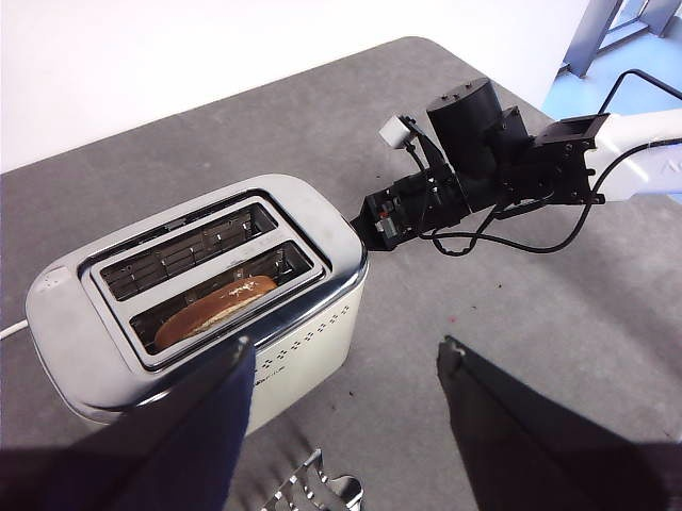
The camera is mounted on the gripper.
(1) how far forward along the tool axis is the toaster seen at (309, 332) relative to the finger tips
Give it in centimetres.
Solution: 23.7
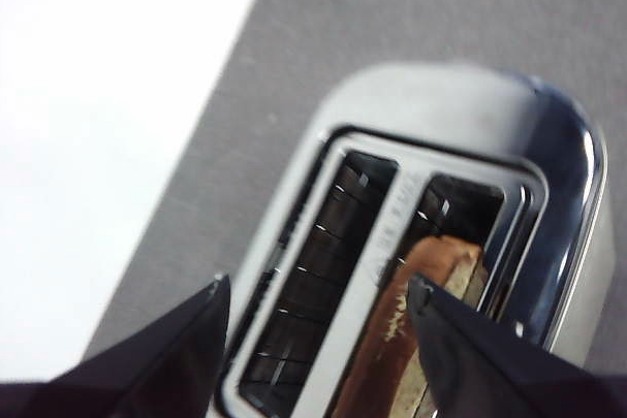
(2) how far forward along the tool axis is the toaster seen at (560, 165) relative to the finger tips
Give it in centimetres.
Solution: 8.6
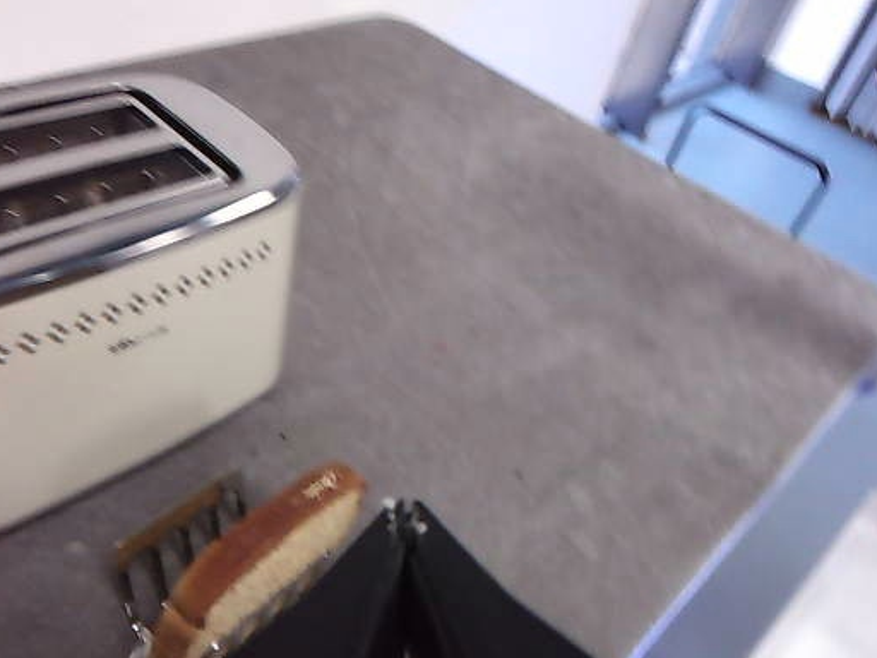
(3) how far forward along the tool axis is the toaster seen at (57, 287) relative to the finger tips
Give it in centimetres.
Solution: 23.4
